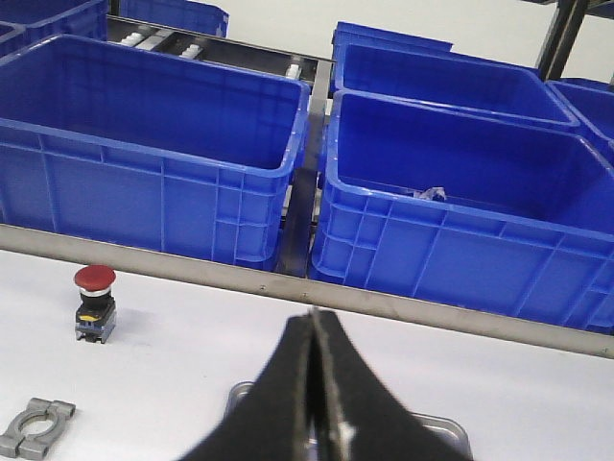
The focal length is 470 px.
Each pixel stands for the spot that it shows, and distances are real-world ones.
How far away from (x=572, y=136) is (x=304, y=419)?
33.05 inches

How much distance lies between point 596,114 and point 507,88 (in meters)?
0.204

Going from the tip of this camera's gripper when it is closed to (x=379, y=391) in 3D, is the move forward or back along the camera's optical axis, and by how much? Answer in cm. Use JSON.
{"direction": "back", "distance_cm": 3.7}

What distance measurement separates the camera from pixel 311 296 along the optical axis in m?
0.615

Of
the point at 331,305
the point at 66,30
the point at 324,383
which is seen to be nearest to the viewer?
the point at 324,383

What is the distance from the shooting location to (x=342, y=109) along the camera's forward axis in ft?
2.584

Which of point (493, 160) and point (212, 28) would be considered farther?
point (212, 28)

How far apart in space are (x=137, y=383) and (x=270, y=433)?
1.454 ft

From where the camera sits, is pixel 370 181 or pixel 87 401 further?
pixel 370 181

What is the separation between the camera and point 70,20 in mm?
878

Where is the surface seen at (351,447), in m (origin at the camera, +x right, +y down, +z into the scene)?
(0.006, 0.030, 0.063)

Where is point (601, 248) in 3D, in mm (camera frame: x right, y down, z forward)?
(338, 33, 542)

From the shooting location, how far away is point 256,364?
20.08 inches

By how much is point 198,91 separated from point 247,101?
8.5 centimetres

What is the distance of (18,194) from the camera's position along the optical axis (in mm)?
585

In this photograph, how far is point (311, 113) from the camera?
1060 millimetres

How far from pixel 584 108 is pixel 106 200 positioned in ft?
3.268

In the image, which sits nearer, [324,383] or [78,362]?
[324,383]

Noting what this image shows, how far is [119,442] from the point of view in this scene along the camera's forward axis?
0.405m

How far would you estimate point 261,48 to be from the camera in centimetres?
141.6

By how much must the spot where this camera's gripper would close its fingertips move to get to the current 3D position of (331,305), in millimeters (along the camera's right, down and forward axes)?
(33, 81, 502)

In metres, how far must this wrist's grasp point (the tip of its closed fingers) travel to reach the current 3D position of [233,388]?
0.388

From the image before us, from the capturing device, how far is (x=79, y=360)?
1.556 feet

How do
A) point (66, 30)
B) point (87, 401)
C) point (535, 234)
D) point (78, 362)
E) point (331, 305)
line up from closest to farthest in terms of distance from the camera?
point (87, 401)
point (78, 362)
point (535, 234)
point (331, 305)
point (66, 30)

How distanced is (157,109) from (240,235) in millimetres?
358

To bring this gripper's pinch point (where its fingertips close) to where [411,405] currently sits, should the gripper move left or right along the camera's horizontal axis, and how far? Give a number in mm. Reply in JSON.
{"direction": "right", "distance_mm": 109}

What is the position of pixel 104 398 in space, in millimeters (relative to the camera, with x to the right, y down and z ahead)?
(-185, 165, 441)
